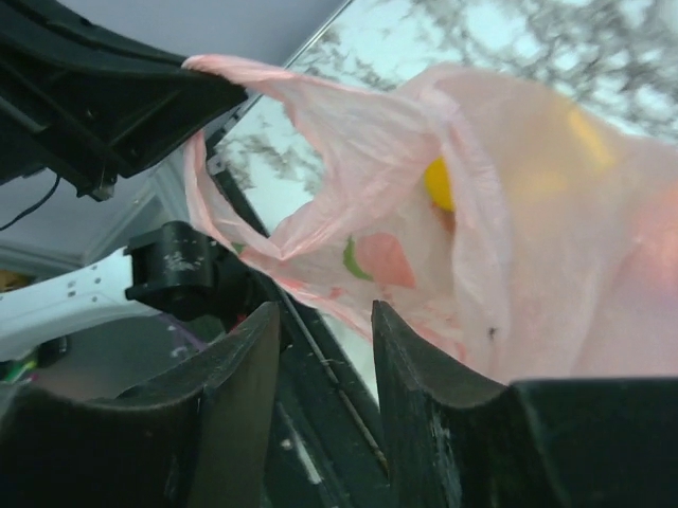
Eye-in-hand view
### Find the distance between the surface at (390, 313) and the camera. Answer in a sentence.
The surface at (390, 313) sits about 127 mm away.

### How far away from the viewer does the surface at (463, 161) sit? Tell me briefly.
214 mm or so.

### The surface at (453, 383) and the surface at (463, 161): distance? Answer in a sentence.
They're about 161 mm apart.

